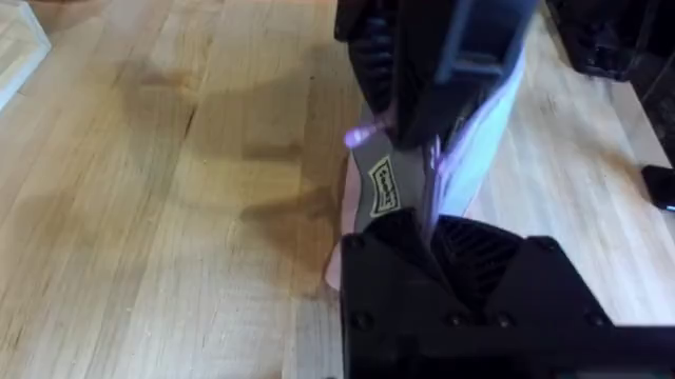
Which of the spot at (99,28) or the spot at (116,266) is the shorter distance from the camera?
The spot at (116,266).
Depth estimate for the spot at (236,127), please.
Around 305 mm.
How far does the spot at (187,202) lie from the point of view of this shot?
Around 268 mm.
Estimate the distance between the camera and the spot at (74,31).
Around 325 mm.
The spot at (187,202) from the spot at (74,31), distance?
Around 195 mm.
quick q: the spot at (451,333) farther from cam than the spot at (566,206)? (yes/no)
No.
